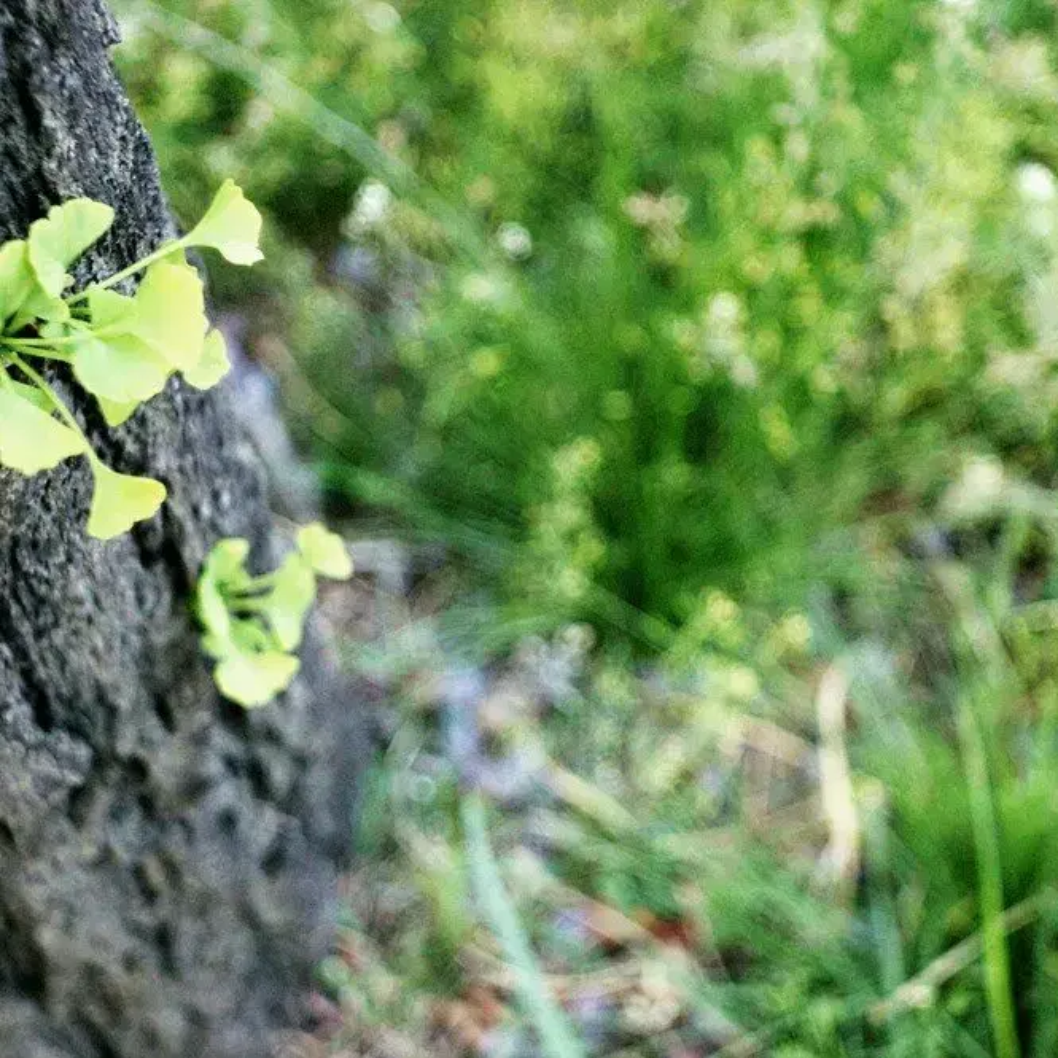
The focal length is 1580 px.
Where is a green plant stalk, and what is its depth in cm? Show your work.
Location: (54, 403)
Opposite edges: (15, 353), (97, 462)
Size in pixels = √((97 - 15)² + (462 - 353)²) = 136 px
True size ≈ 3.0 cm
Depth = focal length × true size / size in pixels = 1580 × 3.0 / 136 = 34.9 cm
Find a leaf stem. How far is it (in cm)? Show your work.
Location: (128, 271)
Opposite edges: (67, 303), (183, 241)
Size in pixels = √((183 - 67)² + (303 - 241)²) = 132 px
True size ≈ 3.0 cm
Depth = focal length × true size / size in pixels = 1580 × 3.0 / 132 = 35.9 cm
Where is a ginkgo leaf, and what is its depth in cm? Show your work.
Location: (172, 314)
Opposite edges: (163, 261), (182, 369)
Size in pixels = √((182 - 163)² + (369 - 261)²) = 110 px
True size ≈ 2.4 cm
Depth = focal length × true size / size in pixels = 1580 × 2.4 / 110 = 34.5 cm
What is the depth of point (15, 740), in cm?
47.6
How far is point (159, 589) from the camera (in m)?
0.513
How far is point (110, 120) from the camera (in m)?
0.409
